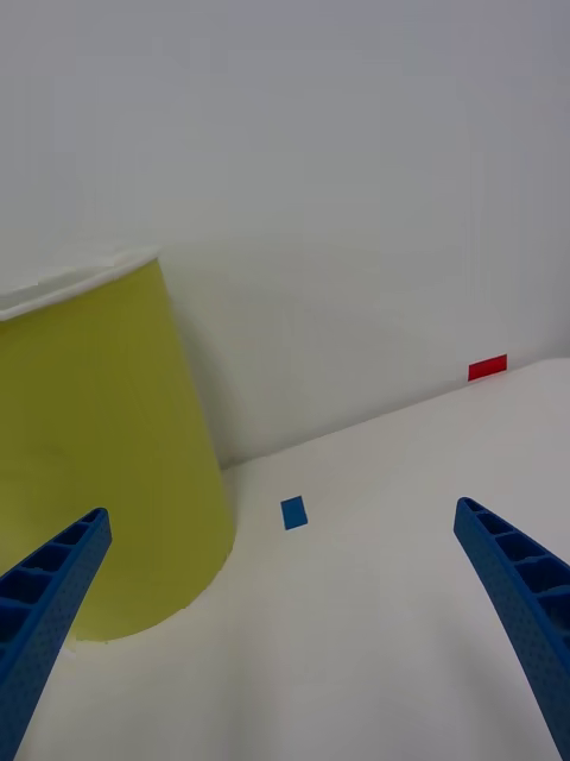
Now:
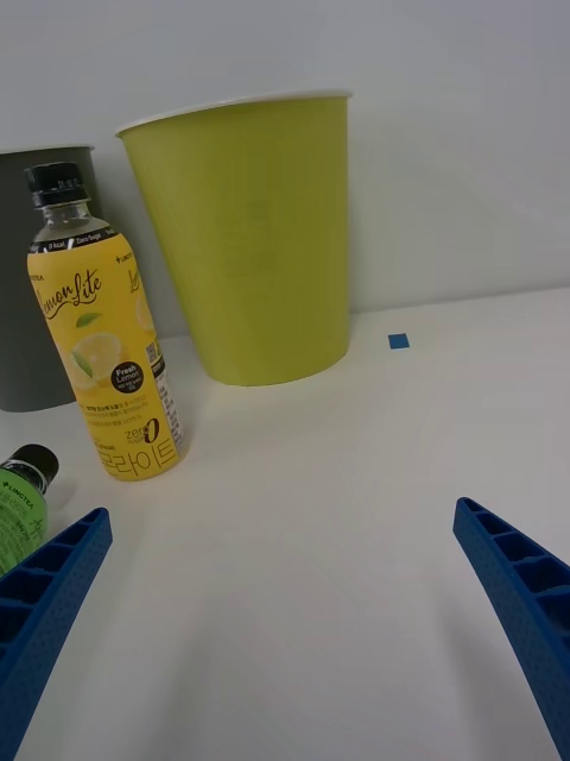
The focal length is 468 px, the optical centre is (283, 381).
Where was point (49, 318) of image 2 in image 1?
out of view
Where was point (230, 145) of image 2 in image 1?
out of view
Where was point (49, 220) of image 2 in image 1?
out of view
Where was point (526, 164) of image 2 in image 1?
[391, 273]
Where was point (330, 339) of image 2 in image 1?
[205, 547]
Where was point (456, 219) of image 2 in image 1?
[330, 341]
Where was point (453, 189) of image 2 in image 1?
[318, 312]
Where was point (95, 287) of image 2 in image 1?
out of view
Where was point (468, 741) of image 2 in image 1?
out of view
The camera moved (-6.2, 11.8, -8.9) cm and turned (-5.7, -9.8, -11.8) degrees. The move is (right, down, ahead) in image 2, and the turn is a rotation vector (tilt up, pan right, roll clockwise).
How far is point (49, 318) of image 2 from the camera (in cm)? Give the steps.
In image 1: out of view, so can't triangulate
Estimated depth ~ 28.0 cm
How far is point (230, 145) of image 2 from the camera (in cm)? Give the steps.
In image 1: out of view, so can't triangulate
Estimated depth ~ 33.0 cm
